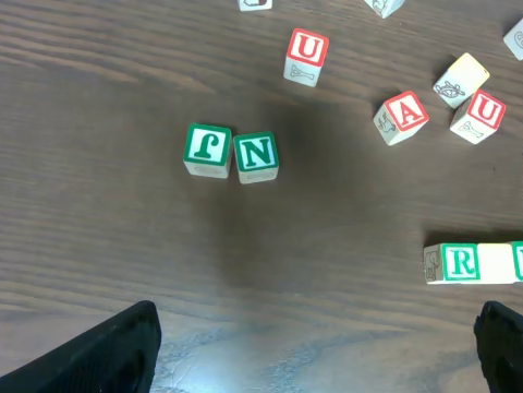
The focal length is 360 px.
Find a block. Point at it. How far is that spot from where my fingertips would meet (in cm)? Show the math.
Where the fingertips would meet: at (311, 322), depth ≈ 9.5 cm
Block: at (466, 75), depth ≈ 30.4 cm
Ahead = object depth - fingertip depth = 30.4 - 9.5 = 20.9 cm
Right of the fingertips ≈ 13.1 cm
Down from the fingertips ≈ -13.8 cm
Total distance = sqrt(ahead^2 + right^2 + down^2) = sqrt(20.9^2 + 13.1^2 + (-13.8)^2) = 28.3 cm
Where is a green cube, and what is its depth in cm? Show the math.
Position in the image: (255, 145)
Edge pixels: (253, 133), (260, 182)
Apparent size = sqrt((260 - 253)^2 + (182 - 133)^2) = 49 px
True size ≈ 3.7 cm
Depth = focal length * true size / apparent size = 360 * 3.7 / 49 = 27.2 cm
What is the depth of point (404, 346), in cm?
27.1
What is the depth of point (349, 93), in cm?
31.7
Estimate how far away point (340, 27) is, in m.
0.332
